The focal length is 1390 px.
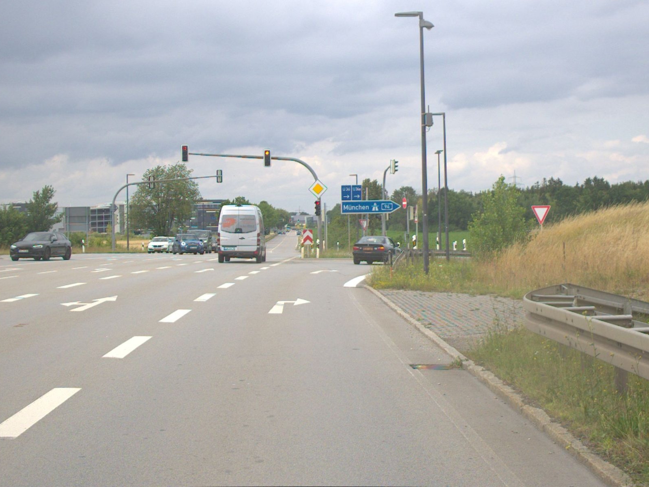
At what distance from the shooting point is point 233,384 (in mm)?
14109

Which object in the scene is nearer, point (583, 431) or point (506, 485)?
point (506, 485)

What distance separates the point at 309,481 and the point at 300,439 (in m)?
1.65

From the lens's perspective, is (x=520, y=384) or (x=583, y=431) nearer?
(x=583, y=431)

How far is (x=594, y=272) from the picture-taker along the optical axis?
32947mm

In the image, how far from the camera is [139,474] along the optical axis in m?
8.94

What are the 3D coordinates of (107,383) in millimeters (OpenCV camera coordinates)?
(-2183, 1403, 13971)

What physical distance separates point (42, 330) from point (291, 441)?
37.1ft

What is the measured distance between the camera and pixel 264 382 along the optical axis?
46.7ft

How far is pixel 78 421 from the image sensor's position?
11.2 meters

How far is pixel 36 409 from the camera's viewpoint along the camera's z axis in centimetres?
1187

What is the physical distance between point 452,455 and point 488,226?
36.8m

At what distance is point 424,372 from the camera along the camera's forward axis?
15.4 m

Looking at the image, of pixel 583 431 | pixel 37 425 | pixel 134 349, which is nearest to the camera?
pixel 583 431

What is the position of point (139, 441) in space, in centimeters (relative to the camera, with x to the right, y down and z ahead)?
(-136, 145, 1024)

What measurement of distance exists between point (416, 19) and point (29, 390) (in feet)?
78.0

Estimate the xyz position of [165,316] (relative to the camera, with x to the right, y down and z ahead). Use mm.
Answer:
(-2836, 1289, 24708)

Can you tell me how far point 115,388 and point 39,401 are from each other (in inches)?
48.1

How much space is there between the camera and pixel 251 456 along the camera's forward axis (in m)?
9.62

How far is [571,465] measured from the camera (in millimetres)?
9234

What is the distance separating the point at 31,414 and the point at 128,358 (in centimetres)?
506

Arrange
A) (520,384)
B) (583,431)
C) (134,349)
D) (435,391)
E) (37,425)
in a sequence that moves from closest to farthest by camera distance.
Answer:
(583,431)
(37,425)
(520,384)
(435,391)
(134,349)

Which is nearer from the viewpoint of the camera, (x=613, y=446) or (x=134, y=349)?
(x=613, y=446)
